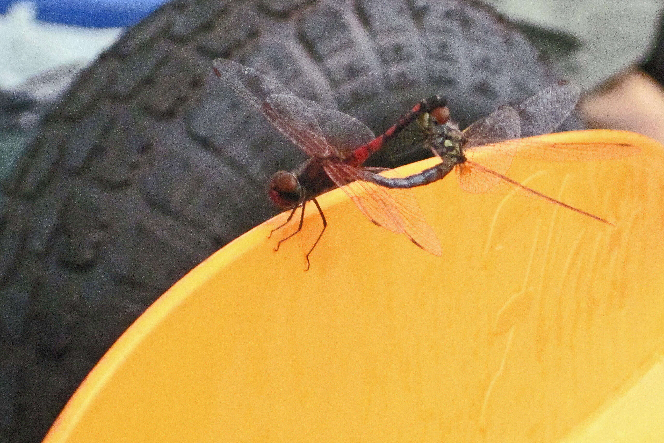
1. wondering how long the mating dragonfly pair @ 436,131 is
0.069 m.
